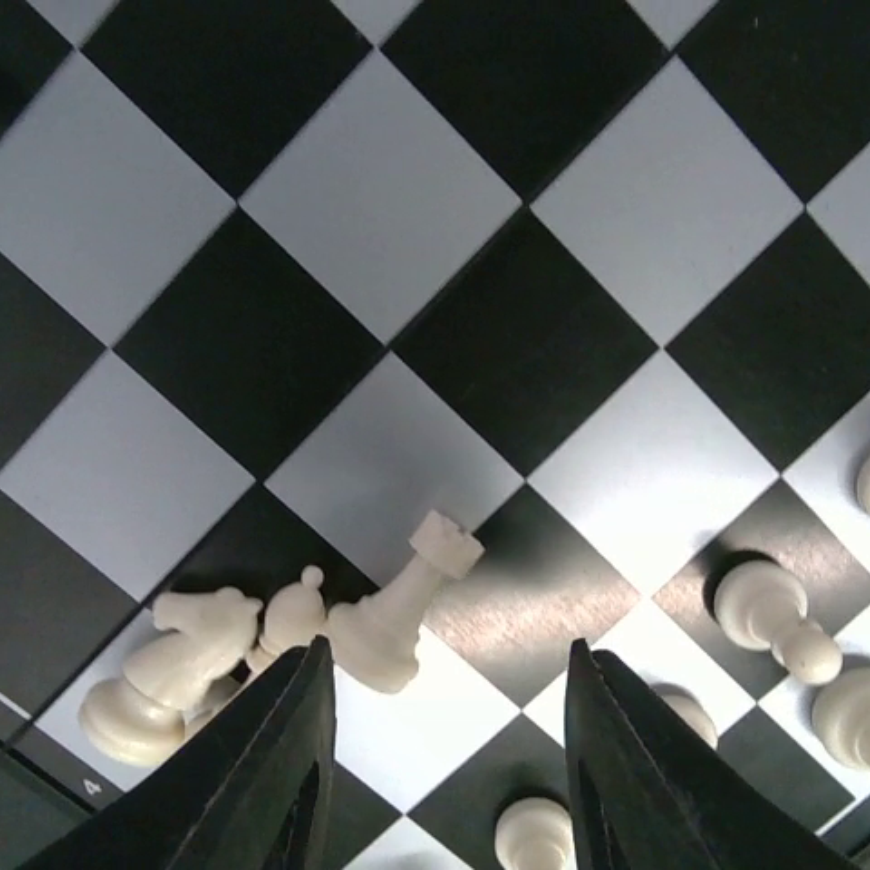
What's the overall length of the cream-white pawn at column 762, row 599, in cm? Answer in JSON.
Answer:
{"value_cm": 2.3}
